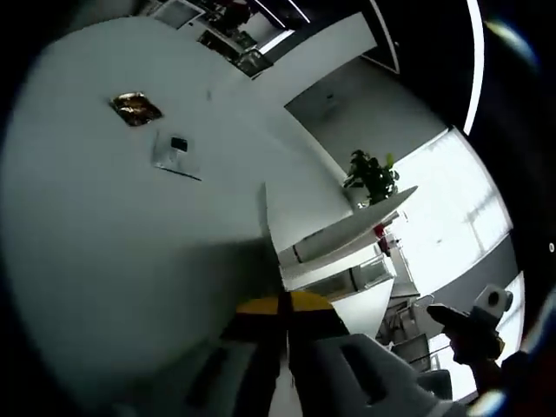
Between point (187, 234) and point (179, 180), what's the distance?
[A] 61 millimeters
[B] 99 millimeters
A
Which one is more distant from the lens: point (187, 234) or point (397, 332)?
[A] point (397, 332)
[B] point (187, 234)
A
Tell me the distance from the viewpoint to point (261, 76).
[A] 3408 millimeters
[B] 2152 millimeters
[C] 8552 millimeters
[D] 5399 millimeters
B
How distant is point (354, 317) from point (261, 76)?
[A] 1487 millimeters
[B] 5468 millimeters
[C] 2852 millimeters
C
